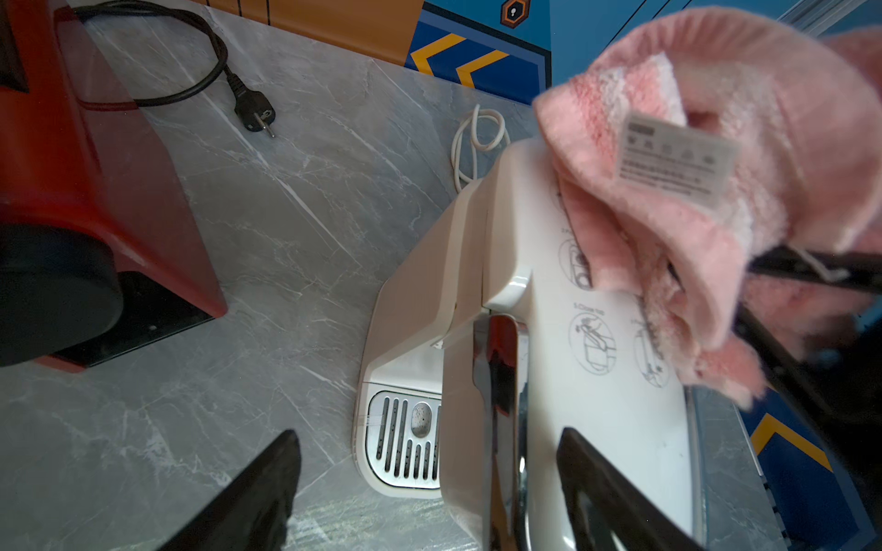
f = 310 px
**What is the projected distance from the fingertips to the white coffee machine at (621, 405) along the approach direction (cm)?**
Roughly 1.8cm.

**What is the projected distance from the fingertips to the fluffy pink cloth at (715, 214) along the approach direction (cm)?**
Roughly 3.7cm.

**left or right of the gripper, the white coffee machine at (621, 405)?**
Hmm, right.

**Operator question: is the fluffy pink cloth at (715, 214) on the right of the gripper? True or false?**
true

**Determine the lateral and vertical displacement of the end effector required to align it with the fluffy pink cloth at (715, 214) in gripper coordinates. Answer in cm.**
Move the gripper 9.5cm right and 5.7cm up.

